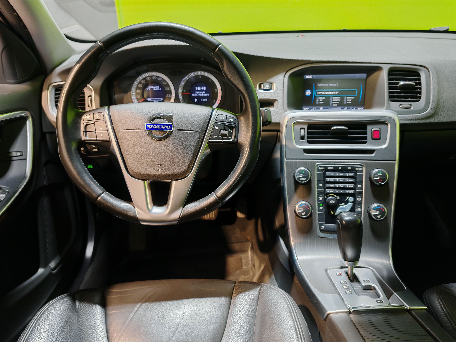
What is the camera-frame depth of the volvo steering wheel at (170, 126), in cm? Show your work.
Edges: (56, 124), (260, 124)
Actual size across the view ≈ 38.6 cm
Size in the image = 260 - 56 = 204 px
Focal length ≈ 360 px
Distance from the camera = focal length × actual size / size in the image = 360 × 38.6 / 204 = 68.1 cm
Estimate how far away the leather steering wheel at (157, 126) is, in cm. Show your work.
Edges: (56, 123), (260, 123)
Actual size across the view ≈ 38.6 cm
Size in the image = 260 - 56 = 204 px
Distance from the camera = focal length × actual size / size in the image = 360 × 38.6 / 204 = 68.1 cm
